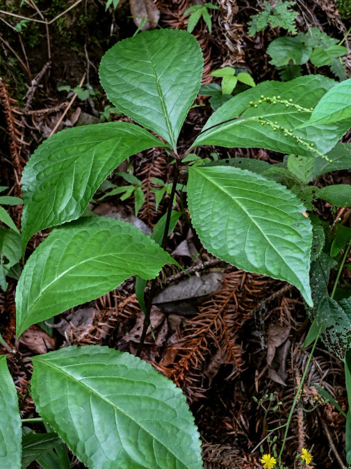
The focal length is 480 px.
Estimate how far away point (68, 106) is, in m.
2.671
